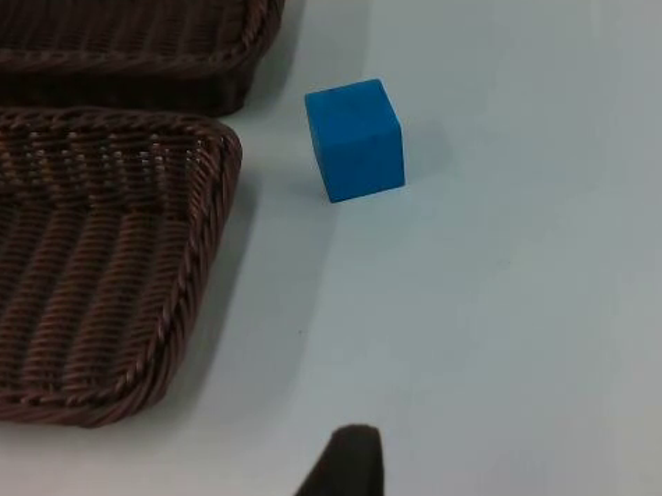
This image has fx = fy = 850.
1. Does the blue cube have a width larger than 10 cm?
no
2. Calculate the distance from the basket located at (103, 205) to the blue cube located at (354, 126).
around 15.8 cm
